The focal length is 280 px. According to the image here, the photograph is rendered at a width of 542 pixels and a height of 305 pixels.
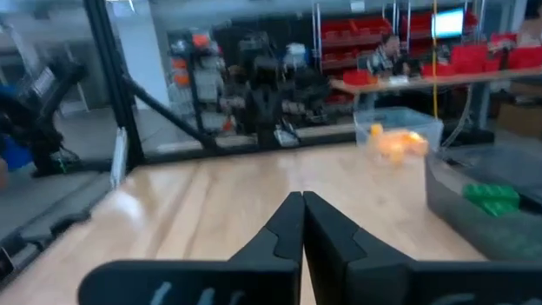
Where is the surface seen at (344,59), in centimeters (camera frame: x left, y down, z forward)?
(-99.8, -126.5, 382.6)

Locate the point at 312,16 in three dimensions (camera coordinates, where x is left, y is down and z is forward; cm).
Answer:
(-54.6, -180.7, 372.5)

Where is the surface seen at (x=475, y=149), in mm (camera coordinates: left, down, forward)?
(-315, -4, 429)

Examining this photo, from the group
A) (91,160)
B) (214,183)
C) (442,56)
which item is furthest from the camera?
(442,56)

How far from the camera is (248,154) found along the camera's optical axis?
758mm

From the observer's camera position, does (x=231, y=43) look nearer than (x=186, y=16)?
Yes

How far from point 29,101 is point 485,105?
3.55 m

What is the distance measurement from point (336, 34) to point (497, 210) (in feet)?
12.49

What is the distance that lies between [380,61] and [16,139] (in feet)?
8.75

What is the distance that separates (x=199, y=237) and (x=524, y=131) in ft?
12.27

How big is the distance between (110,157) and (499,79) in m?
2.96

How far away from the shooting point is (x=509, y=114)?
3.00 m

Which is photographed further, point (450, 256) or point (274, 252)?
point (450, 256)

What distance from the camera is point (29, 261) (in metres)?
0.40

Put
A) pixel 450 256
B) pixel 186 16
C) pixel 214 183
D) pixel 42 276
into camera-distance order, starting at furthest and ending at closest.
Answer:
pixel 186 16, pixel 214 183, pixel 42 276, pixel 450 256

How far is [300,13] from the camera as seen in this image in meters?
3.71

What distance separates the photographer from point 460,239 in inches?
13.87

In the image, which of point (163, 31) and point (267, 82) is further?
point (163, 31)

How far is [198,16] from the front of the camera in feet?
12.06

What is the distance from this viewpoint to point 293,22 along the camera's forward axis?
3731 mm

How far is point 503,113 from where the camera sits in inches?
120.28

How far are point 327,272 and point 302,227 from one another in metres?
0.01

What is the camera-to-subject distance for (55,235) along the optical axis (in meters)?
0.47
